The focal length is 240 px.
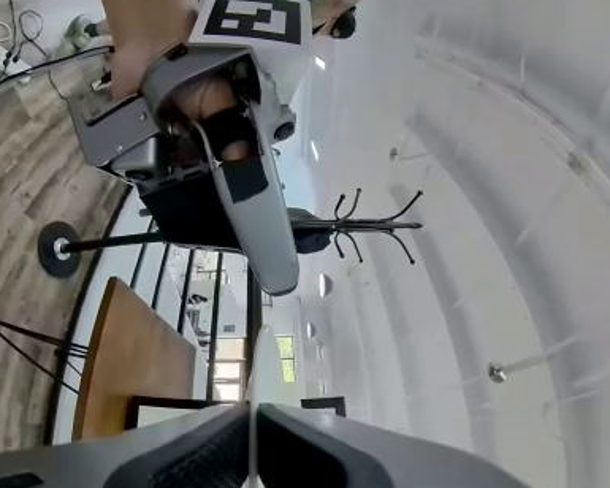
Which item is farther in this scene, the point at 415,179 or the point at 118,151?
the point at 415,179

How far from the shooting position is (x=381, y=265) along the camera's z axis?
4582mm

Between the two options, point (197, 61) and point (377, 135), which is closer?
point (197, 61)

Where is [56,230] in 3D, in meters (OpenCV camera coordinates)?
(-1.373, -0.136, 0.916)

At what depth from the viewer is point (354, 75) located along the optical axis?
3.61m

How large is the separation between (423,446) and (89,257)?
1830mm

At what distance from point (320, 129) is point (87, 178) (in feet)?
12.30

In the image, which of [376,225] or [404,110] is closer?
[376,225]

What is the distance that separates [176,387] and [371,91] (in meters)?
4.64

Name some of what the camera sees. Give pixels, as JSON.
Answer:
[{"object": "plate", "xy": [266, 376]}]

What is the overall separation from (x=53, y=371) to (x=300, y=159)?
15.490 feet

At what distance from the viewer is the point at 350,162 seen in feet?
14.63

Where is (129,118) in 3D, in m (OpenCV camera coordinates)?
(-0.089, -0.072, 0.102)

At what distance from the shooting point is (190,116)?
4.39 inches

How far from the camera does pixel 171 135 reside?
12.6cm

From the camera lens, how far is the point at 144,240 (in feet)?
3.32

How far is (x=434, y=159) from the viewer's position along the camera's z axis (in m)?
3.77

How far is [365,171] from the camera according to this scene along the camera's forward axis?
4597 mm
